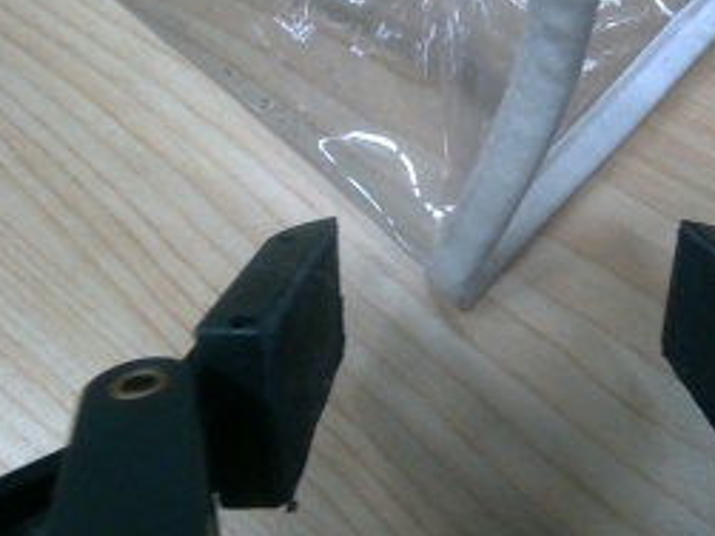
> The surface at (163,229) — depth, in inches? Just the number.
5.5
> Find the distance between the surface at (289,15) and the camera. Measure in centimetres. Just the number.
16.7
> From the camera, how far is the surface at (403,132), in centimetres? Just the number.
14.3
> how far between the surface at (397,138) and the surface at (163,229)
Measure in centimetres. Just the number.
5.5
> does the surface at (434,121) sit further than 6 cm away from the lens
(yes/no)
Yes.
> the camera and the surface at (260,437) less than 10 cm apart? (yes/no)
Yes.
